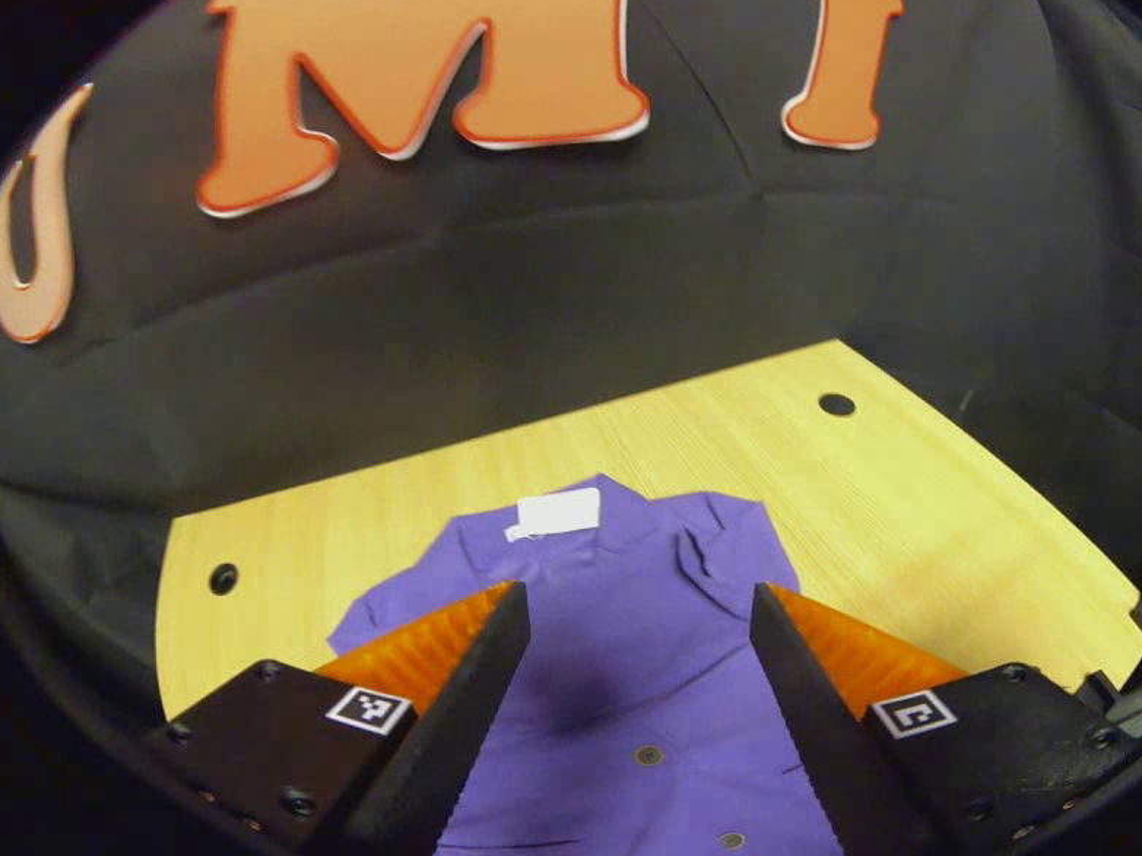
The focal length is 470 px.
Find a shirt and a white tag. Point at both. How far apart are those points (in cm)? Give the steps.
Shirt: at (643, 665), depth: about 34.9 cm
White tag: at (558, 513), depth: about 50.0 cm
Difference across the image: about 15.2 cm
Depth difference = 50.0 - 34.9 = 15.1 cm
Straight-line distance = sqrt(difference across the image^2 + depth difference^2) = sqrt(15.2^2 + 15.1^2) = 21.4 cm
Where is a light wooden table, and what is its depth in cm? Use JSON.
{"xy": [964, 519], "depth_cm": 46.4}
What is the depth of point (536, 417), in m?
0.604
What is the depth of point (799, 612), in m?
0.124
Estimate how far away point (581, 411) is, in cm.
63.6
